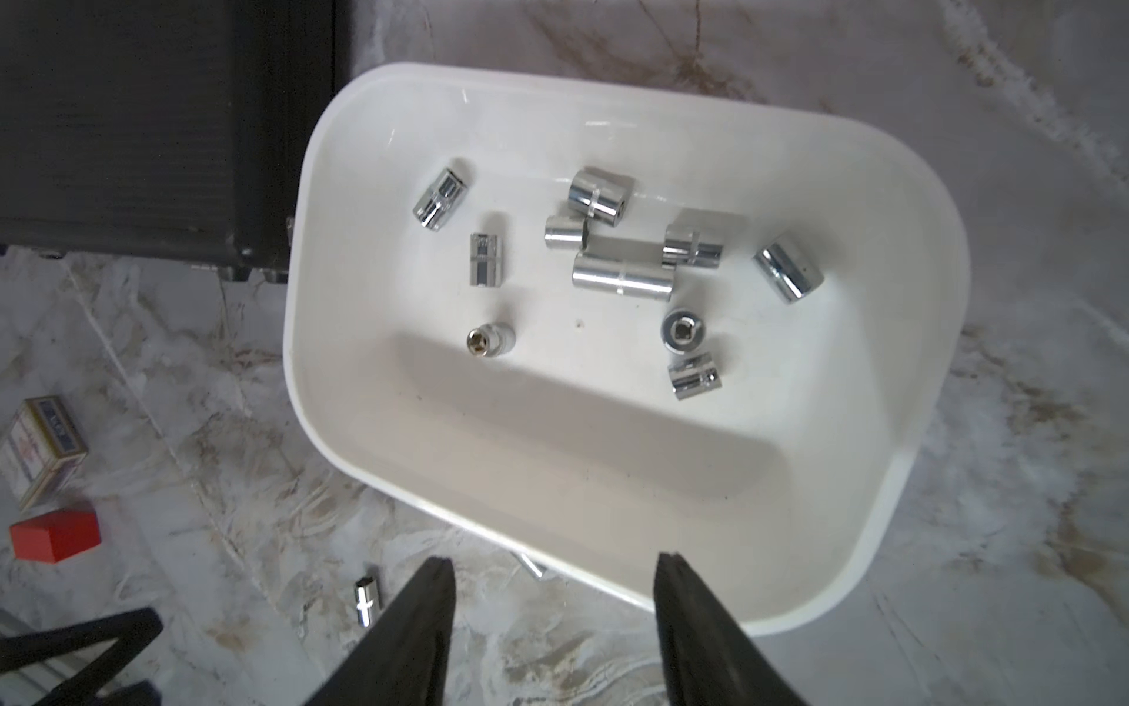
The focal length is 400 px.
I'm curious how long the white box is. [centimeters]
24.4
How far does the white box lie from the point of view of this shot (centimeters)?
21.3
